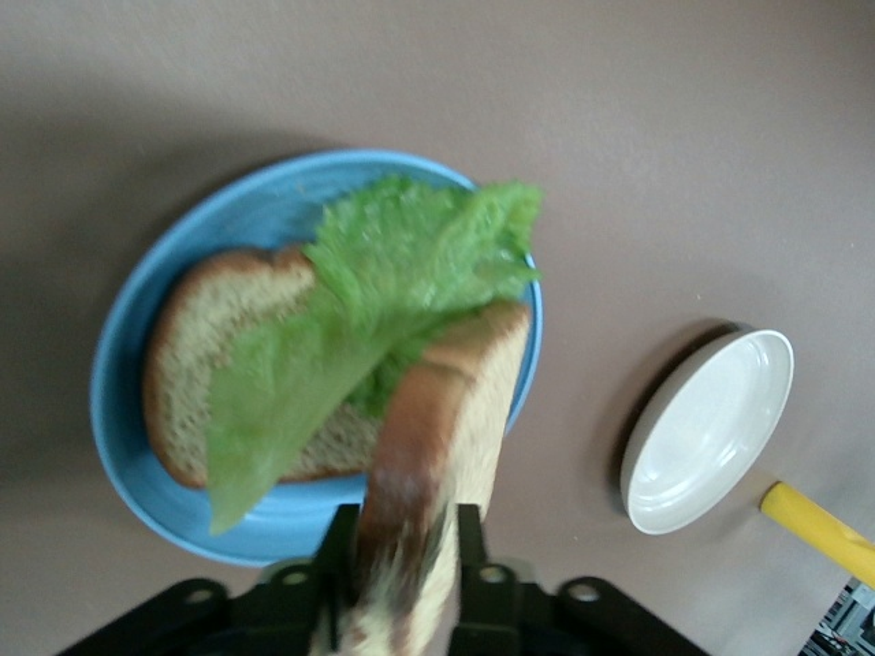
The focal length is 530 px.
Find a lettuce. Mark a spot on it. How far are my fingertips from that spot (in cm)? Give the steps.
Where the fingertips would meet: pixel (408, 534), depth ~ 16.4 cm
Lettuce: pixel (408, 256), depth ~ 21.3 cm
Ahead = object depth - fingertip depth = 21.3 - 16.4 = 4.9 cm
Right of the fingertips ~ -0.3 cm
Down from the fingertips ~ -9.3 cm
Total distance = sqrt(ahead**2 + right**2 + down**2) = sqrt(4.9**2 + (-0.3)**2 + (-9.3)**2) = 10.5 cm
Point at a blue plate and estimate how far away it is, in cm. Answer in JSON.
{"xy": [271, 208], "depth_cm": 19.9}
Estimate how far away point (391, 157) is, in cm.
21.1
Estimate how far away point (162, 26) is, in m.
0.17
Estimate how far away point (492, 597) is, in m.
0.11
